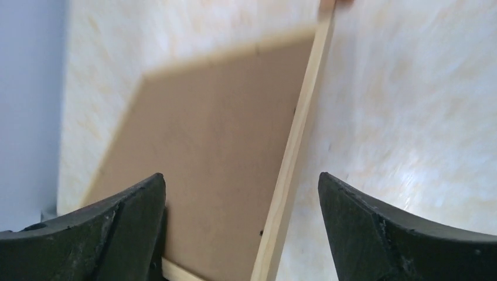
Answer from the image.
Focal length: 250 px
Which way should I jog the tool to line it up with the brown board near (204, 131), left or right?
Left.
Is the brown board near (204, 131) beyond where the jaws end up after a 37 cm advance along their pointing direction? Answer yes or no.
No.
